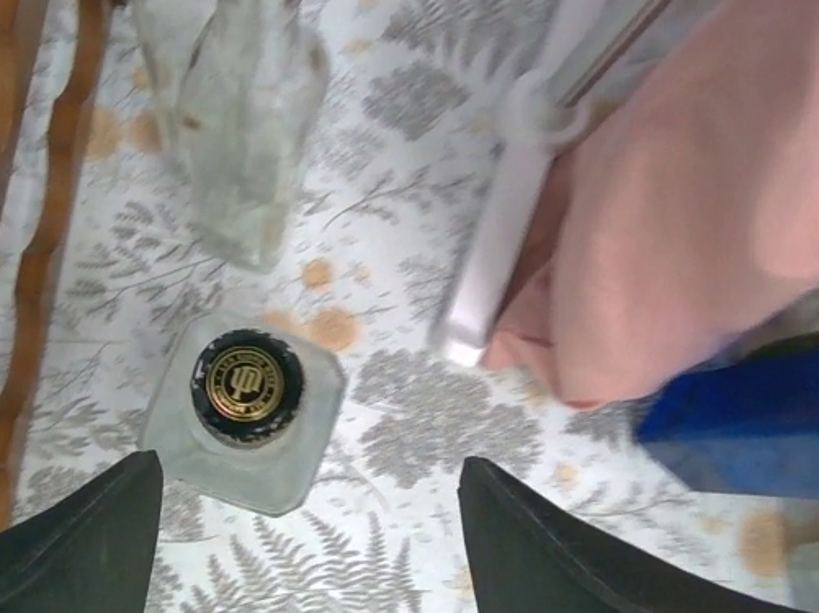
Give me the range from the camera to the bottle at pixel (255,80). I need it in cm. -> 25.8 cm
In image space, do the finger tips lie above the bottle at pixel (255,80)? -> no
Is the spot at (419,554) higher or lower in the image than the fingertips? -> lower
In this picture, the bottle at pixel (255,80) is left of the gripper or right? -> left
